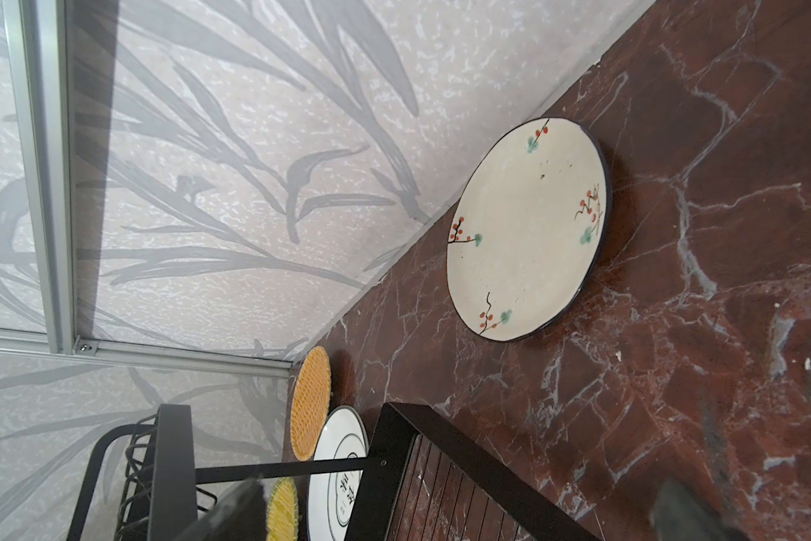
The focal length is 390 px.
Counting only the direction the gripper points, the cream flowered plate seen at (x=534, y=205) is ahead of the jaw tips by 29 cm.
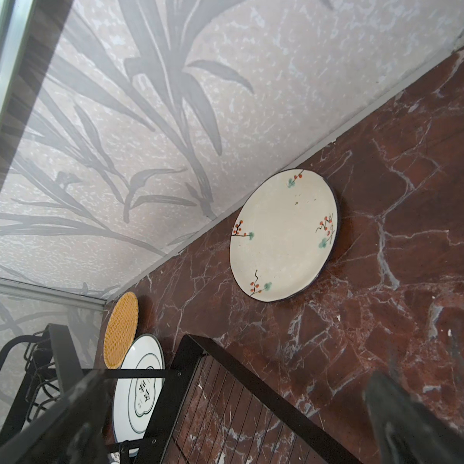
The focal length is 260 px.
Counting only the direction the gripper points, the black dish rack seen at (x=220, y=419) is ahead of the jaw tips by 17 cm.
